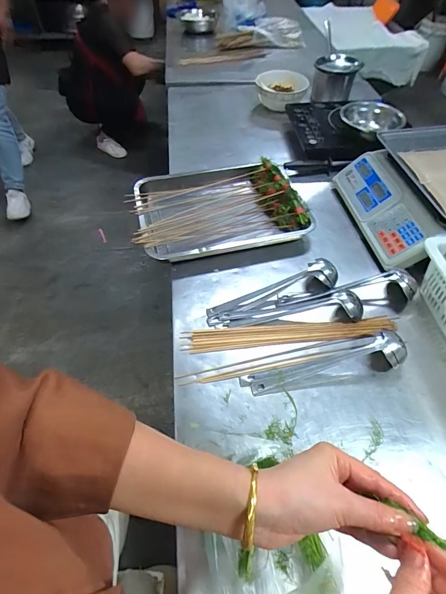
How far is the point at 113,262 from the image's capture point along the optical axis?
1.79m

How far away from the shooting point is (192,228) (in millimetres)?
753

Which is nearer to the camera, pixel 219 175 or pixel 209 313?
pixel 209 313

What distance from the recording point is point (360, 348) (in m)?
0.57

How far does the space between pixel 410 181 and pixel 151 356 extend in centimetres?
113.7

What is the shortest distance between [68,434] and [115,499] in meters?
0.07

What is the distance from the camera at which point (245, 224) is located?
794 millimetres

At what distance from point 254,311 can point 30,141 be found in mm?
2404

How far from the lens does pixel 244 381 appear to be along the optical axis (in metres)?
0.57

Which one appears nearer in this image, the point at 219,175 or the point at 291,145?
the point at 219,175

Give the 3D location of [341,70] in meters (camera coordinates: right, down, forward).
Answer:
(0.385, -0.733, 1.067)

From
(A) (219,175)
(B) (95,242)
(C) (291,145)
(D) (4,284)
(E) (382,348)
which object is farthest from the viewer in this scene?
(B) (95,242)

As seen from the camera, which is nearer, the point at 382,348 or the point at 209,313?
the point at 382,348

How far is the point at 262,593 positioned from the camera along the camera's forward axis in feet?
1.35

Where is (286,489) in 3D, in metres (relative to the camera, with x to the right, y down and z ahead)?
(0.048, 0.146, 0.250)

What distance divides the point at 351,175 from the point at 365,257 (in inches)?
8.87

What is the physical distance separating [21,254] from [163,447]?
189.8cm

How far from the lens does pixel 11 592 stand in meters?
0.18

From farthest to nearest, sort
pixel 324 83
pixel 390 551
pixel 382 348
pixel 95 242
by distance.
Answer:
1. pixel 95 242
2. pixel 324 83
3. pixel 382 348
4. pixel 390 551

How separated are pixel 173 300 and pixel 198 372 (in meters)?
0.17

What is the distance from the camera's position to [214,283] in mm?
708

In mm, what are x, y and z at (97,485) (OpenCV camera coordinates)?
(-101, 152, 265)

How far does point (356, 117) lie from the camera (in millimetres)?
944
